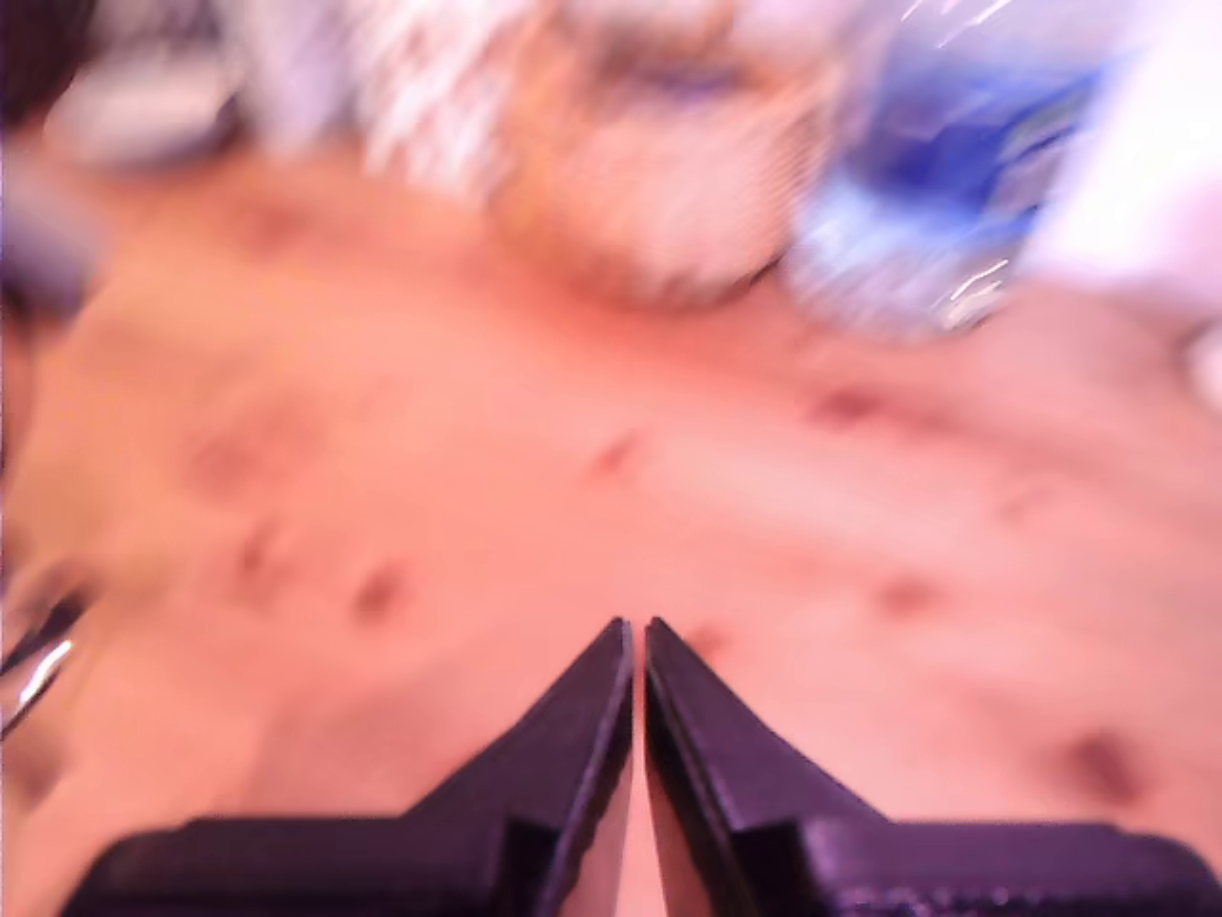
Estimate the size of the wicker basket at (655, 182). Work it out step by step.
Real size ~ 19.2 cm
Edge pixels: (507, 148), (799, 195)
Apparent size = sqrt((799 - 507)**2 + (195 - 148)**2) = 296 px
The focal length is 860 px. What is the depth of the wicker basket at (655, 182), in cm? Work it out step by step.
Distance = focal length * real size / apparent size = 860 * 19.2 / 296 = 55.8 cm
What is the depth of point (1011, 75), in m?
0.445
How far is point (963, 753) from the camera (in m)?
0.371
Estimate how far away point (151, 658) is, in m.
0.381
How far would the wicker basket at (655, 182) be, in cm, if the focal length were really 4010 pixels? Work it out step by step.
Distance = focal length * real size / apparent size = 4010 * 19.2 / 296 = 260.1 cm
